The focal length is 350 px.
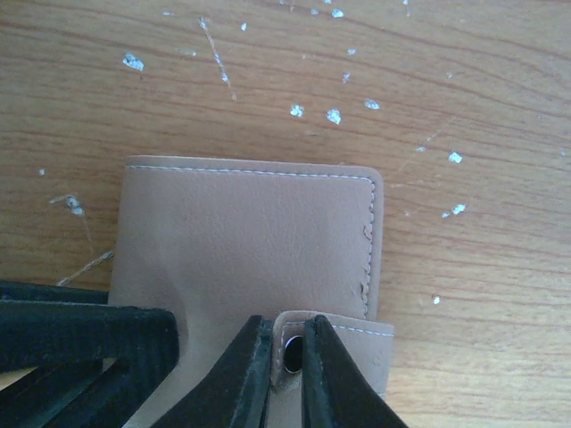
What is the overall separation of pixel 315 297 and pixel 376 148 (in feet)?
0.176

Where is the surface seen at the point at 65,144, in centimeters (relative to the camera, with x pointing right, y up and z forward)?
(-6.5, 2.0, 10.3)

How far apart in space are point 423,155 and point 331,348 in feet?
0.254

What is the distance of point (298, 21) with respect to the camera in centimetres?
11.2

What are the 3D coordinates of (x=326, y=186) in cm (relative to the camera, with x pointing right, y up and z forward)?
(1.2, 0.7, 9.7)

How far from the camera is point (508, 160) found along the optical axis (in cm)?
12.4

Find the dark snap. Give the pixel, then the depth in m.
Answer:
(291, 355), 0.092 m

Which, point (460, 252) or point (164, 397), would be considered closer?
point (164, 397)

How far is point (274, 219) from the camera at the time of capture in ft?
0.312

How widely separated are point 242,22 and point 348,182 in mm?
61

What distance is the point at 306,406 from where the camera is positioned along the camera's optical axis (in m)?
0.080

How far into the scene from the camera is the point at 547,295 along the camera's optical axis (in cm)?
12.7

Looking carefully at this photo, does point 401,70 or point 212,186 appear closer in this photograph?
point 212,186

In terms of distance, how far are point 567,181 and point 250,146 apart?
4.59 inches

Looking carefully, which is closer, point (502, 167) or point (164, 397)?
point (164, 397)

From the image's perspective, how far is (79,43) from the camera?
0.338 ft

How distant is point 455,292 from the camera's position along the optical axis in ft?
0.400

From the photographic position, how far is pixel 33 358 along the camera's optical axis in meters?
0.061

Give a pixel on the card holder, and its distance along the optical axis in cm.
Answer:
[249, 236], 9.4 cm
